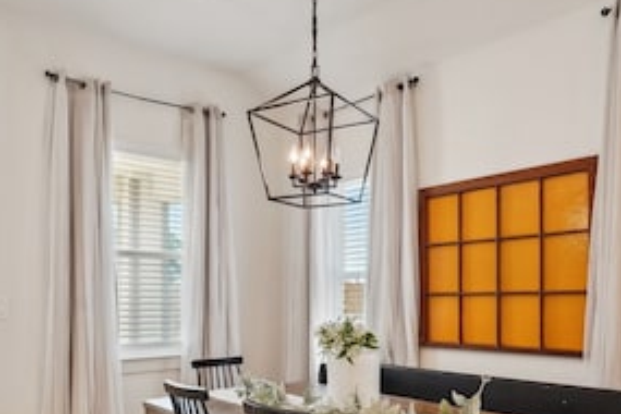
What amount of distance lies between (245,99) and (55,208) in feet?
6.05

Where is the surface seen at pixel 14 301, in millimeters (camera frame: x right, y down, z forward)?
(-1846, 604, 3629)

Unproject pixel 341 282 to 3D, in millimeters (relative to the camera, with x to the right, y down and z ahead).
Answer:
(231, 597, 4520)

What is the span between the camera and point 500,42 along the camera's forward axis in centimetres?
359

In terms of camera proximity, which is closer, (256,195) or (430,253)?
(430,253)

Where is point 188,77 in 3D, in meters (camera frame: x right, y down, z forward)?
(-0.93, -0.94, 4.68)

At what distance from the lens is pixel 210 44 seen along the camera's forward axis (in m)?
4.41

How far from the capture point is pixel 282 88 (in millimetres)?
4902

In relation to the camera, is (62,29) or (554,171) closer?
(554,171)

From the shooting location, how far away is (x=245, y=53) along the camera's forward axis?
180 inches

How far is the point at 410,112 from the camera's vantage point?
394cm

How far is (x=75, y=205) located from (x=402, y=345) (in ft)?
7.54

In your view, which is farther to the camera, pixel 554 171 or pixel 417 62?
pixel 417 62

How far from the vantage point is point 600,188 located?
9.60 feet

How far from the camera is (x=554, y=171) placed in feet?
10.6

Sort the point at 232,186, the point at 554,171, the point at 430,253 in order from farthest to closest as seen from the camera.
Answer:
the point at 232,186
the point at 430,253
the point at 554,171

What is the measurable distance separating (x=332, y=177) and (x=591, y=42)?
1.57m

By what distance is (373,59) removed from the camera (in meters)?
4.16

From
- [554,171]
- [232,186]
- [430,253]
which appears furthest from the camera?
[232,186]

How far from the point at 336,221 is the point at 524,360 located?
182cm

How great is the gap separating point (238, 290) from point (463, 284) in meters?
1.79

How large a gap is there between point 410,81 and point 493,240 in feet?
3.89

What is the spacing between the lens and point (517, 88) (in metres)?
3.47
